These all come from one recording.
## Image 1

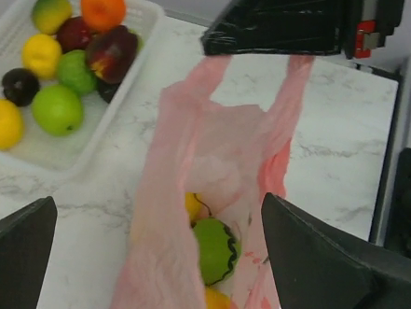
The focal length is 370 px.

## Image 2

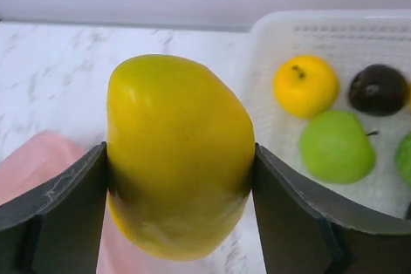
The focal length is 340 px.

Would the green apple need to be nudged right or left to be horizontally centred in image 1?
Right
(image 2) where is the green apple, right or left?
Right
